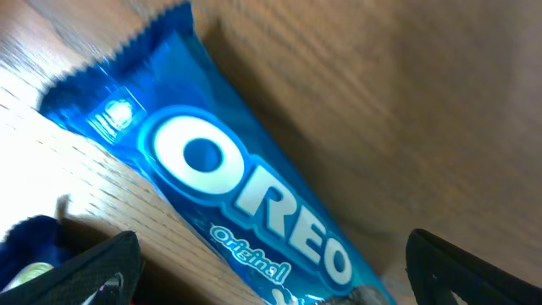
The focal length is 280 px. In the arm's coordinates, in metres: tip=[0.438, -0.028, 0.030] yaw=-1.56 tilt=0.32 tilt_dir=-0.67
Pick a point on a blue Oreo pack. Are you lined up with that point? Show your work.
Blue Oreo pack: pixel (151, 102)
Spot straight below the gripper: (266, 248)
Offset right in the picture ~ -0.034 m
Offset up in the picture ~ 0.050 m
Picture right, in the arm's axes = (cos(yaw), sin(yaw)) = (cos(-1.56), sin(-1.56)) = (0.011, -1.000)
Picture up, in the arm's axes = (-sin(yaw), cos(yaw)) = (1.000, 0.011)
Move = offset right * picture right + offset up * picture up = -0.034 * (0.011, -1.000) + 0.050 * (1.000, 0.011) = (0.050, 0.035) m
New position = tip + move = (0.438, -0.028) + (0.050, 0.035) = (0.488, 0.007) m
Length of the move = sqrt(0.050**2 + 0.035**2) = 0.061 m
Lined up (within 0.02 m)? 0.061 >= 0.02, so no
